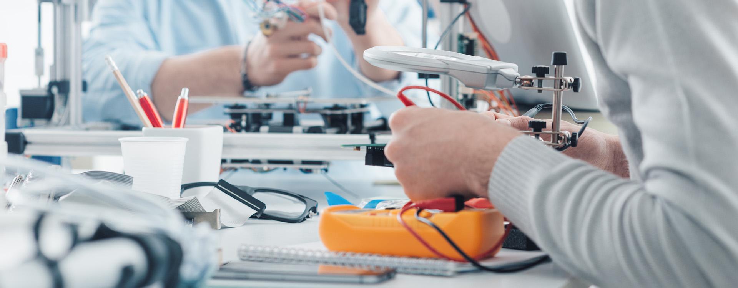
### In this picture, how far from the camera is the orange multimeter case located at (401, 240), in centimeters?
Maybe 61.7cm.

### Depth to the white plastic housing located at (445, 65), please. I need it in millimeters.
About 705mm.

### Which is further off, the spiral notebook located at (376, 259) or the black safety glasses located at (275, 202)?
Looks like the black safety glasses.

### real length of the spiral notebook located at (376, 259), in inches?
About 8.8in, I think.

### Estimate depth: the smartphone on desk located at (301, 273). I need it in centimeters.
About 57.4cm from the camera.

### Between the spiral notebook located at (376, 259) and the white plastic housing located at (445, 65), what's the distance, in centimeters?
Straight line: 19.6cm.

